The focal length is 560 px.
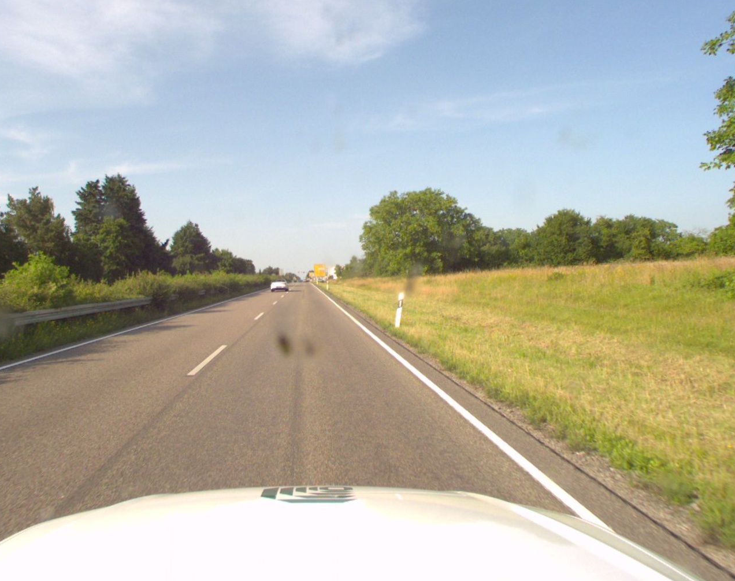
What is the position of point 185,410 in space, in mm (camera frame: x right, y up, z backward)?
(-2163, -1380, -6374)

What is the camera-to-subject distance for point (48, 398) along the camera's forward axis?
22.7 ft

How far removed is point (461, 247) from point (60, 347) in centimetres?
5200

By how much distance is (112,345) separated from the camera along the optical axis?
12620 millimetres

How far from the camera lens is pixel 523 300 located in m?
21.7

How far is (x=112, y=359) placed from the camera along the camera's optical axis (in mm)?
10242

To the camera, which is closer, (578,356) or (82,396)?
(82,396)

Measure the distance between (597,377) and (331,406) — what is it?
3.77 m

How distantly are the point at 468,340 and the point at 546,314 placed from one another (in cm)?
652

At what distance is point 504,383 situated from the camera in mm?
7841

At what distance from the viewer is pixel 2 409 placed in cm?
627

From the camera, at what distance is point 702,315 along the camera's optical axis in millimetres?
14177

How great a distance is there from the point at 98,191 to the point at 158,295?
6053 centimetres

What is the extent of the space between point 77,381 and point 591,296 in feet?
54.8

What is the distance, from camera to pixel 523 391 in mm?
7393

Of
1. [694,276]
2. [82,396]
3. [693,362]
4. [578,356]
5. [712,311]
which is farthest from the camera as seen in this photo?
[694,276]

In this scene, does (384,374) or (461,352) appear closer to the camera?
(384,374)

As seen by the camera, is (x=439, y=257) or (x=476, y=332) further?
(x=439, y=257)

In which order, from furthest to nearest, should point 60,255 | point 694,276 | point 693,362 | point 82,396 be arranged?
1. point 60,255
2. point 694,276
3. point 693,362
4. point 82,396

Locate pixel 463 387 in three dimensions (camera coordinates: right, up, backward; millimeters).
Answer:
(1251, -1302, -7969)

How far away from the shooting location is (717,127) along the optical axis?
19164mm

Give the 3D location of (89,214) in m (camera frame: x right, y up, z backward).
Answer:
(-38.78, 10.33, -73.25)

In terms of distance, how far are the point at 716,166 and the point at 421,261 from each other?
4263 centimetres
